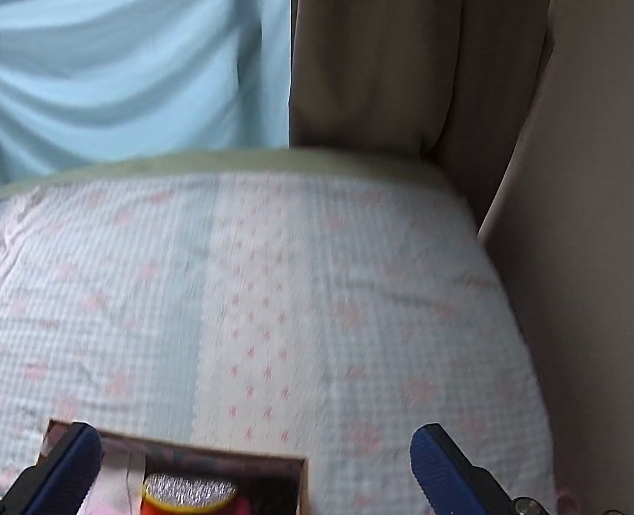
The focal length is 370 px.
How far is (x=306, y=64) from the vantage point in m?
0.76

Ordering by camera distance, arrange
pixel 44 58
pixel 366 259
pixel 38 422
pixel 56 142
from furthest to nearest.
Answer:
pixel 56 142, pixel 44 58, pixel 366 259, pixel 38 422

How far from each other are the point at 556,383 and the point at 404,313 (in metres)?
0.41

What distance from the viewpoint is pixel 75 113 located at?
90.9 cm

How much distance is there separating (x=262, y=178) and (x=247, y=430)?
52.6cm

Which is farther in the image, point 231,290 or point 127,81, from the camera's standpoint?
point 127,81

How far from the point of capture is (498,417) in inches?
18.82

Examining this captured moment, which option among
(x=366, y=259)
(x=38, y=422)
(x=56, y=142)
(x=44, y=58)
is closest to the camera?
(x=38, y=422)

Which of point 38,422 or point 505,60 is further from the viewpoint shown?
point 505,60

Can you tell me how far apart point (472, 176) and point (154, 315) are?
83.8cm

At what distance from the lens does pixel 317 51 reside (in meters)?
0.73

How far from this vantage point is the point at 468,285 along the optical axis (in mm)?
642

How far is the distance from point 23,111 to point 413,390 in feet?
4.24

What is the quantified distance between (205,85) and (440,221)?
2.377 ft

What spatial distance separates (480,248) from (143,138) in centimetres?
97.6

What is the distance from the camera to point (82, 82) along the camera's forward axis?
2.777 ft

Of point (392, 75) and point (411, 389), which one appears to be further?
point (392, 75)

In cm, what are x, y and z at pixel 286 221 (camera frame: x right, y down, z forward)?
(-5.8, -6.9, 71.0)

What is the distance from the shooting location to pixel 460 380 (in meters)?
0.52

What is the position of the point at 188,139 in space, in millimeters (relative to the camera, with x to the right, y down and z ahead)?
(-376, -377, 1064)

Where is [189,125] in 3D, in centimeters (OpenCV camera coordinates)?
(-36.5, -41.1, 103.4)

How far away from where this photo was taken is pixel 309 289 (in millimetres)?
609

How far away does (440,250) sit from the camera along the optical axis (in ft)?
2.28
